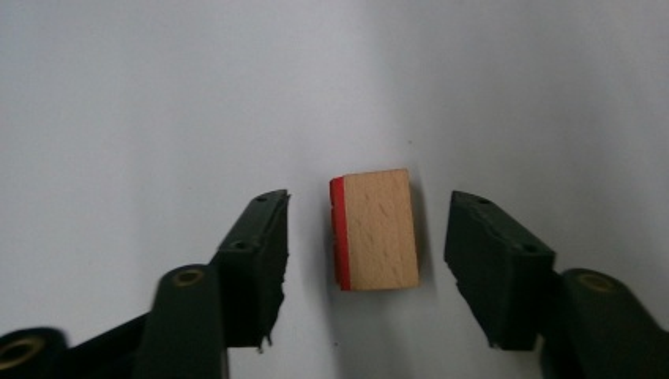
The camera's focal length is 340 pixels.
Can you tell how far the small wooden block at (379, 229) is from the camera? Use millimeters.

104 mm

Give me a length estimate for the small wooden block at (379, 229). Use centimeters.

3.5 cm

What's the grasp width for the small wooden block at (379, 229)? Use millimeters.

24 mm

